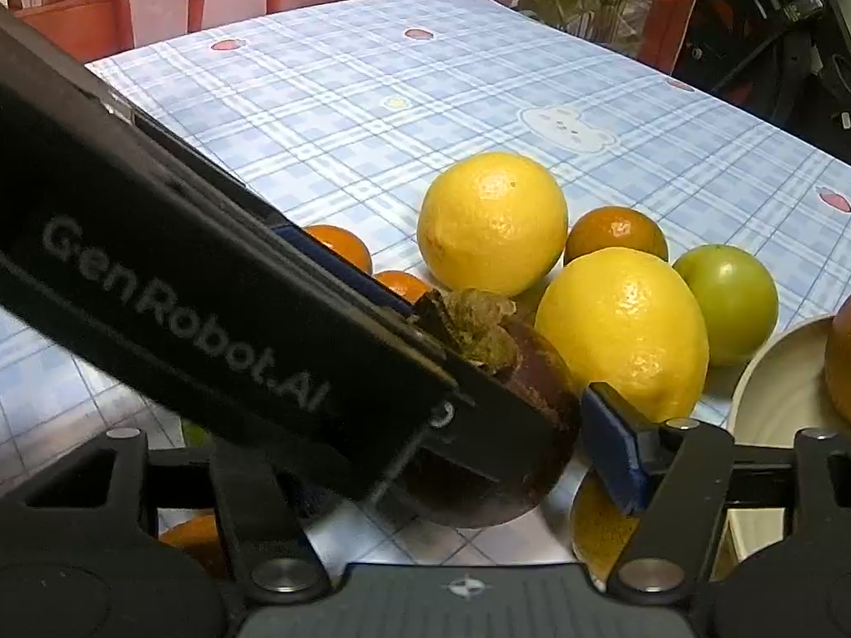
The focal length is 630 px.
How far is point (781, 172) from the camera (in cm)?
37.5
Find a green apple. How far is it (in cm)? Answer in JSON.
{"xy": [732, 288], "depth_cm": 20.4}
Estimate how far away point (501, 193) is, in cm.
21.6
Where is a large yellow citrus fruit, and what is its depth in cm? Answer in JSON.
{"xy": [492, 228], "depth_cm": 21.2}
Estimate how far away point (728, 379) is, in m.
0.22
